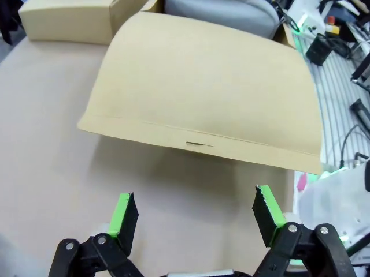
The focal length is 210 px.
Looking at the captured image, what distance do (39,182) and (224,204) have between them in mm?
239

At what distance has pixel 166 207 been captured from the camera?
0.233m

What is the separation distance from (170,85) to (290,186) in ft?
0.676

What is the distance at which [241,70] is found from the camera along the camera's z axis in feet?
0.723

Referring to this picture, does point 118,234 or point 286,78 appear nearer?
point 118,234

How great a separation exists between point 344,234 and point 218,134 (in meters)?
0.320

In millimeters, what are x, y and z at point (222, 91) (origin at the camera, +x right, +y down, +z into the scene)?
(38, -50, 205)

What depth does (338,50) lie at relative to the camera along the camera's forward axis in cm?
71.4

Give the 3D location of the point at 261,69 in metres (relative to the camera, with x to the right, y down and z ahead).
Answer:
(0.089, -0.084, 0.224)

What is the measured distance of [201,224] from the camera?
0.749ft

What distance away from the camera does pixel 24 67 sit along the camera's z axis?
313 mm

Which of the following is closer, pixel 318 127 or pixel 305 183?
pixel 318 127

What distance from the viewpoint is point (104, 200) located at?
227 millimetres

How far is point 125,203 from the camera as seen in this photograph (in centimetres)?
11.9

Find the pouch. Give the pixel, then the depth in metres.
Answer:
(219, 12), 0.289 metres

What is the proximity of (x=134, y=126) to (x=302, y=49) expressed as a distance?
76.7 cm

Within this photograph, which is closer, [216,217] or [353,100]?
[216,217]

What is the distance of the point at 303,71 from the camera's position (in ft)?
0.746
